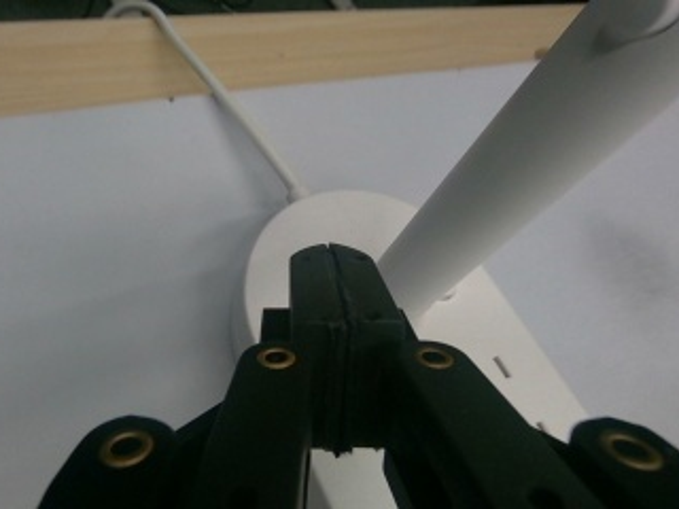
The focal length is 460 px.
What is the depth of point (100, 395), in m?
0.152
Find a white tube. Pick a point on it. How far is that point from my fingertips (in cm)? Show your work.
Where the fingertips would meet: pixel (323, 285), depth ≈ 11.4 cm
White tube: pixel (614, 73), depth ≈ 7.3 cm
Forward = object depth - fingertip depth = 7.3 - 11.4 = -4.1 cm
Right of the fingertips ≈ 4.3 cm
Down from the fingertips ≈ -3.7 cm
Total distance = sqrt(forward^2 + right^2 + down^2) = sqrt((-4.1)^2 + 4.3^2 + (-3.7)^2) = 7.0 cm
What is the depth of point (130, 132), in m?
0.211
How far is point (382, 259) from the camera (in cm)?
13.3
